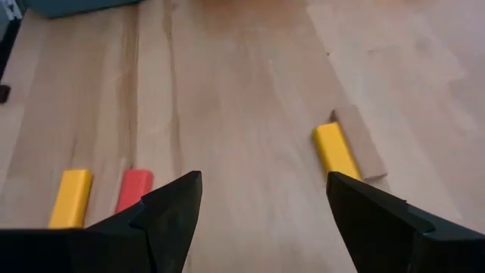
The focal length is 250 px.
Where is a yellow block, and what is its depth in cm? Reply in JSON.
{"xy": [336, 149], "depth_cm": 22.7}
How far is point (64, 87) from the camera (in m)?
0.305
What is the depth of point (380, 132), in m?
0.247
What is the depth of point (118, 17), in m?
0.361
